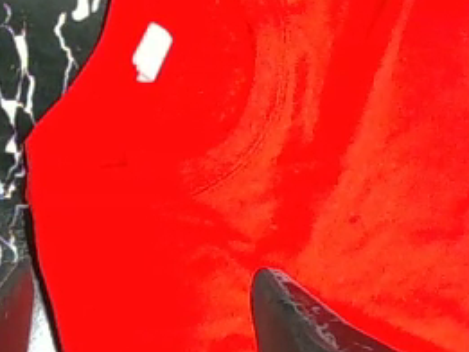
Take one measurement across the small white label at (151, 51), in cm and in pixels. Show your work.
Actual size ~ 3.1 cm
Edge pixels: (138, 79), (163, 29)
Size in the image = sqrt((163 - 138)**2 + (79 - 29)**2) = 56 px
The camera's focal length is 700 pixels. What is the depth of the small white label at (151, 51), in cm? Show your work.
Distance from the camera = focal length * actual size / size in the image = 700 * 3.1 / 56 = 38.8 cm
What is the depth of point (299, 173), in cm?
39.9
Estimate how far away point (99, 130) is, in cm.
36.3
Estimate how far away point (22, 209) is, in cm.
35.0
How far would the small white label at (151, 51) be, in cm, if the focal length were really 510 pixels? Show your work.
Distance from the camera = focal length * actual size / size in the image = 510 * 3.1 / 56 = 28.2 cm
